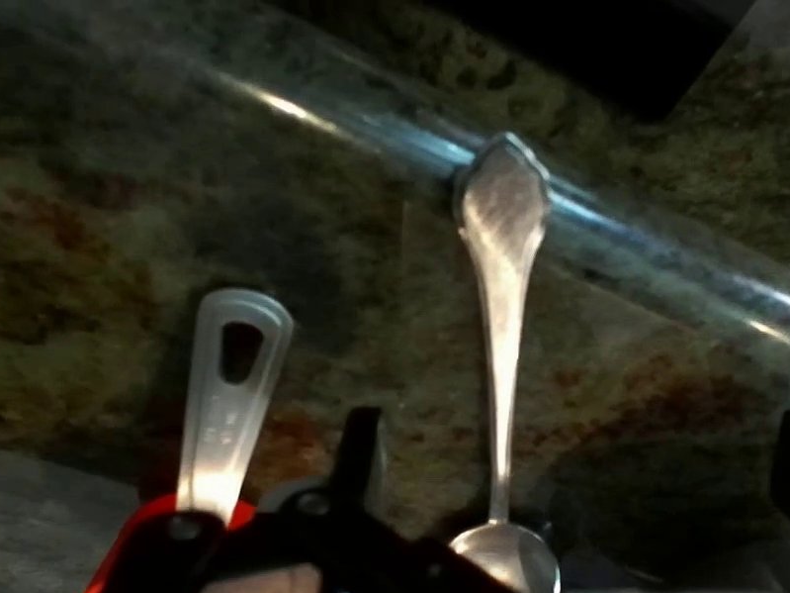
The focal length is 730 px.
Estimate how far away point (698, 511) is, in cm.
21.0
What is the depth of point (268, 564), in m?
0.111
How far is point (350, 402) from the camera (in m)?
0.182
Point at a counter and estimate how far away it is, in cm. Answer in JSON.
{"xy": [57, 268], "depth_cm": 15.6}
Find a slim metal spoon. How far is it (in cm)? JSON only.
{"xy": [502, 357], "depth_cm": 16.5}
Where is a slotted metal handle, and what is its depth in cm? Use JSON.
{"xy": [223, 427], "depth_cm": 16.3}
